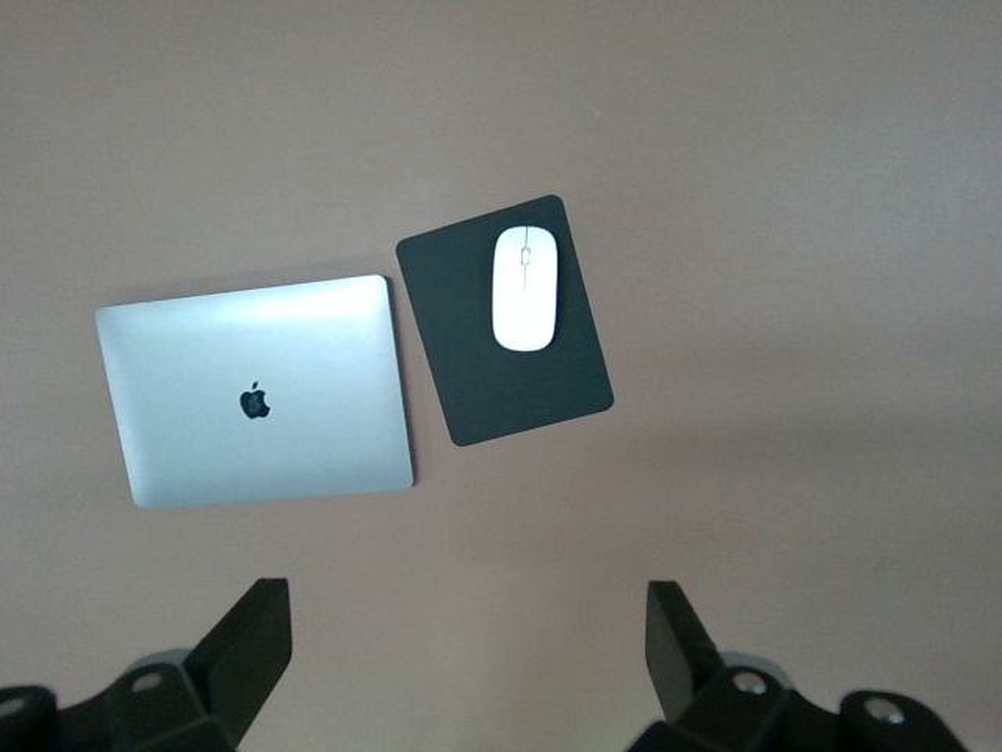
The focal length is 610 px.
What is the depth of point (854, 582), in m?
0.590
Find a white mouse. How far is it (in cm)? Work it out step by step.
Pixel: (523, 298)
Edge pixels: (524, 226), (524, 351)
Apparent size = 351 - 226 = 125 px
Actual size ≈ 11.5 cm
Depth = focal length × actual size / apparent size = 610 × 11.5 / 125 = 56.1 cm
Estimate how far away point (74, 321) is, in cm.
61.7
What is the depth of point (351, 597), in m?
0.637
